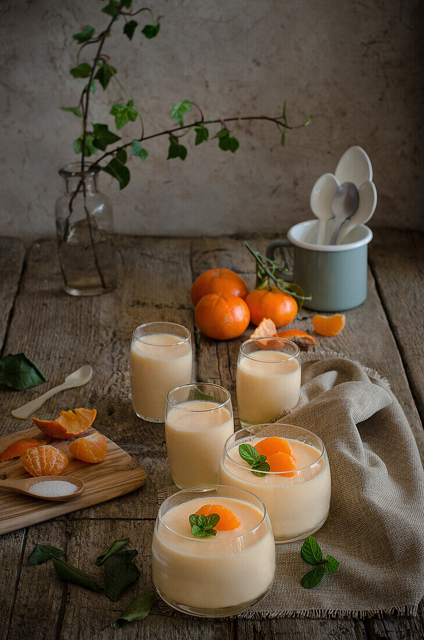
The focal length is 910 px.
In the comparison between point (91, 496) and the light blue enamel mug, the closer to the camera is point (91, 496).
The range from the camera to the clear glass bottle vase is 1.050 m.
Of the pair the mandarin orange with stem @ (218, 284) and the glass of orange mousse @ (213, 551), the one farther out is the mandarin orange with stem.
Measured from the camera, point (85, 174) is 1.028 m away.
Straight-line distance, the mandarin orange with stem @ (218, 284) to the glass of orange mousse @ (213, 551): 0.420 m.
